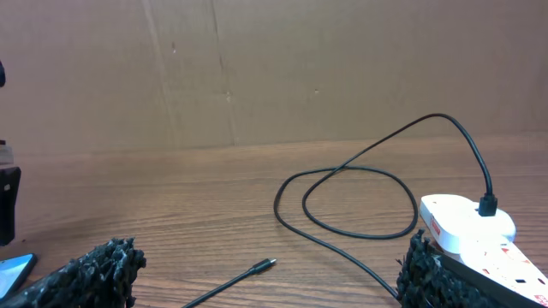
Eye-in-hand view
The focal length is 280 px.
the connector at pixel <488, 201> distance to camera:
280 mm
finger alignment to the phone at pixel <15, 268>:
Left: 325 mm, down: 207 mm
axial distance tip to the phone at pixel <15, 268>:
183 mm
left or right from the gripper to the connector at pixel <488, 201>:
Right
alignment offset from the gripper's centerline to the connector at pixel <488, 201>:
Right: 220 mm, down: 90 mm
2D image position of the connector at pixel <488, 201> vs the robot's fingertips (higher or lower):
Higher
